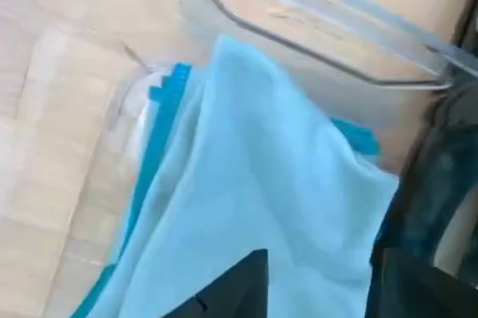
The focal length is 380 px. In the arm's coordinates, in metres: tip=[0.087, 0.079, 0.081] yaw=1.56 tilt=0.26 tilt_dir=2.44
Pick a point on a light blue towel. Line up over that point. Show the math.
Light blue towel: pixel (261, 184)
Going straight down, the gripper lands at: (285, 214)
Gap right in the image ≈ -0.011 m
Gap up in the image ≈ 0.014 m
Image right, in the arm's axes = (cos(yaw), sin(yaw)) = (cos(1.56), sin(1.56)) = (0.011, 1.000)
Image up, in the arm's axes = (-sin(yaw), cos(yaw)) = (-1.000, 0.011)
Move = gap right * image right + gap up * image up = -0.011 * (0.011, 1.000) + 0.014 * (-1.000, 0.011) = (-0.014, -0.011) m
Goal = tip + move = (0.087, 0.079) + (-0.014, -0.011) = (0.073, 0.068) m
Length of the move = sqrt((-0.014)^2 + (-0.011)^2) = 0.018 m
Lined up before moving (within 0.02 m)? 0.018 < 0.02, so yes
